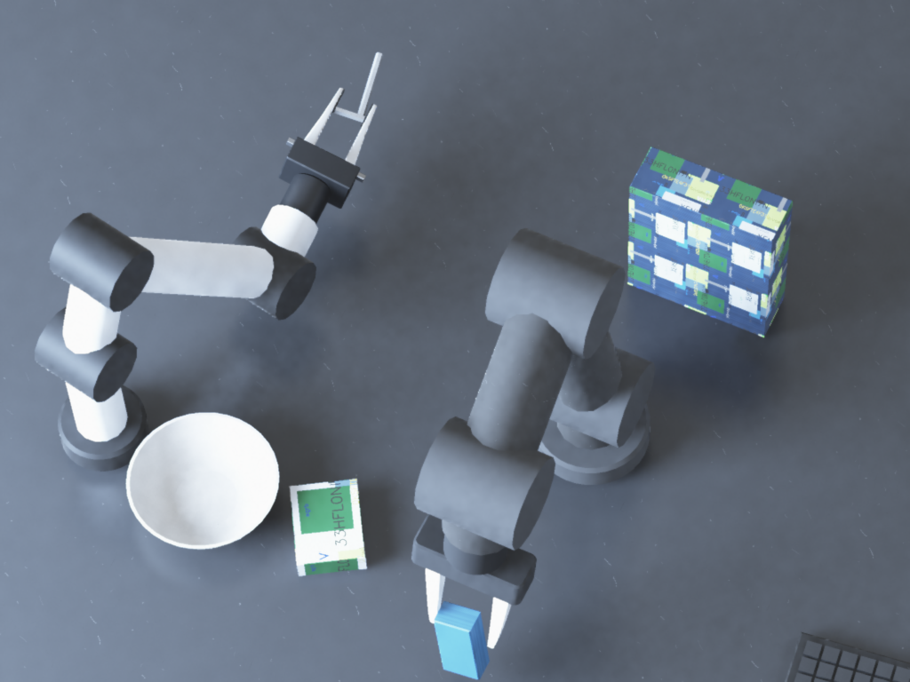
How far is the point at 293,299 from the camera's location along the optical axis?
13.165ft

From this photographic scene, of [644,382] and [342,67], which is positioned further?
[342,67]

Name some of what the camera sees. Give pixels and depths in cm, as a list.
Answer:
- box [327,527]: 391.8 cm
- bowl [203,480]: 397.6 cm

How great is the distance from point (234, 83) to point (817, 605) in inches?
35.76

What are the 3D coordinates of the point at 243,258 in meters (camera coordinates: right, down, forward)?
(-0.222, -0.086, 3.939)

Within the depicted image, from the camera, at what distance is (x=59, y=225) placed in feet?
13.589

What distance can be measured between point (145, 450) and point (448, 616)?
0.406 m

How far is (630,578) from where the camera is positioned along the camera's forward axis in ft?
12.823

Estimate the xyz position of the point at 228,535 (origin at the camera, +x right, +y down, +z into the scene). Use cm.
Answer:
(-23.7, 20.4, 393.2)

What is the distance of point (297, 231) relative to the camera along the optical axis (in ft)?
13.167

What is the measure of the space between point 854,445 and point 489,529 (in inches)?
23.51

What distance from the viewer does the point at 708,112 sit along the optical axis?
418.8 centimetres

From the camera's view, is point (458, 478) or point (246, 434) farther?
point (246, 434)

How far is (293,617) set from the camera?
3.899 meters

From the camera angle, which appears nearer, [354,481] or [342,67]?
[354,481]

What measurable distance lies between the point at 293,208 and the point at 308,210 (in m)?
0.017

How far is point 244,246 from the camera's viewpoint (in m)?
3.973

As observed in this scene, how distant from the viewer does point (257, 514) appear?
3.933 metres
